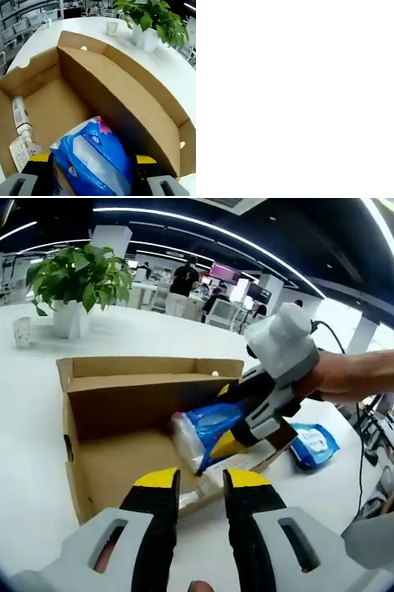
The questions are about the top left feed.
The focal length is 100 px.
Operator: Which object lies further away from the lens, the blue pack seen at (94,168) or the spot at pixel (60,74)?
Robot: the spot at pixel (60,74)
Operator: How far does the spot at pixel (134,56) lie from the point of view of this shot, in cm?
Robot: roughly 34.3cm
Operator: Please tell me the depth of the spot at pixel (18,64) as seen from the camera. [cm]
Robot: roughly 28.8cm
